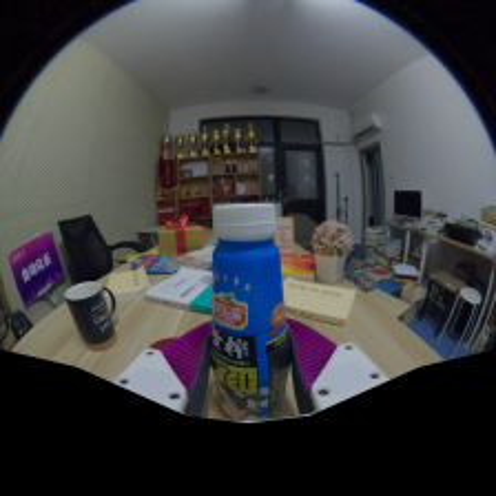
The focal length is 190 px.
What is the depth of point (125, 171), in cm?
198.0
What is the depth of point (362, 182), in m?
3.333
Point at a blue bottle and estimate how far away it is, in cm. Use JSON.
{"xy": [251, 357], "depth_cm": 9.5}
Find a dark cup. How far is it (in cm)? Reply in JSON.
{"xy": [91, 311], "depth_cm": 20.5}
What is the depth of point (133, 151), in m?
2.089
